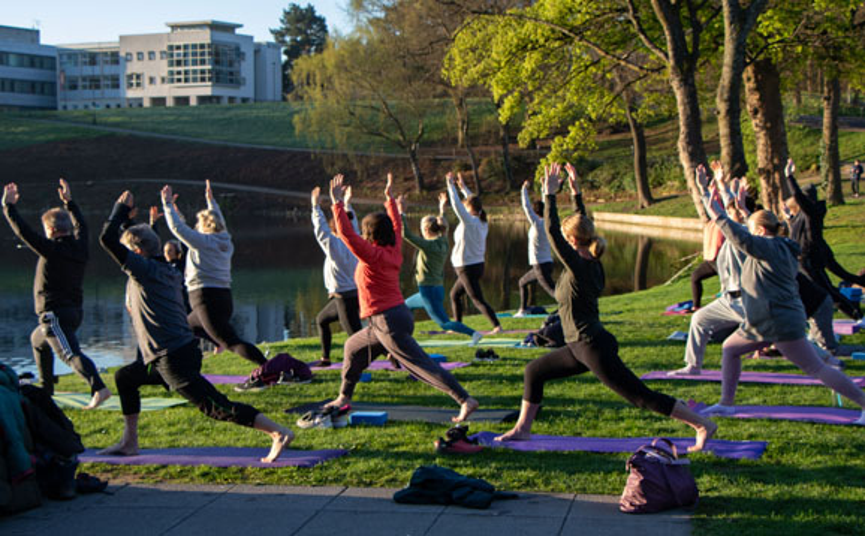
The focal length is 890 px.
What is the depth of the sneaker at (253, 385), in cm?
1018.0
